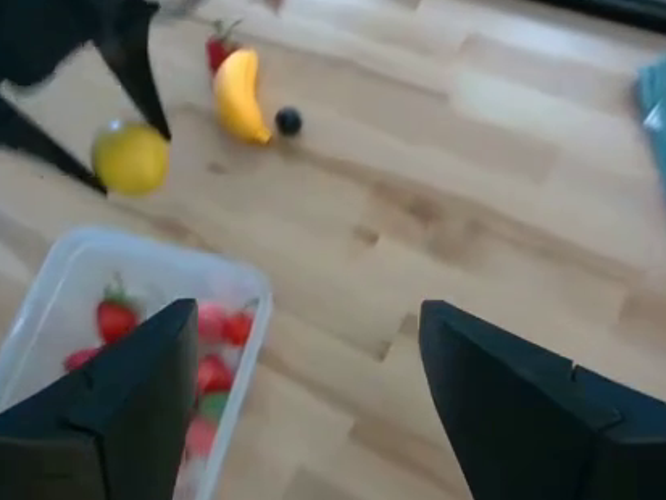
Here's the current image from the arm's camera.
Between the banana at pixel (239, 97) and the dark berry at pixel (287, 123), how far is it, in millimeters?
Roughly 48 millimeters.
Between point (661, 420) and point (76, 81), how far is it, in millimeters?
Roughly 563 millimeters.
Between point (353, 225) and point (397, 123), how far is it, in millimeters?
Roughly 102 millimeters.
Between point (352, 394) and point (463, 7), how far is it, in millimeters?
Roughly 369 millimeters.
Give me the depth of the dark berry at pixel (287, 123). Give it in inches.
Roughly 17.5 inches.
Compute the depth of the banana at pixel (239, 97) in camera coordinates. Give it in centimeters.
Roughly 44.4 centimeters.
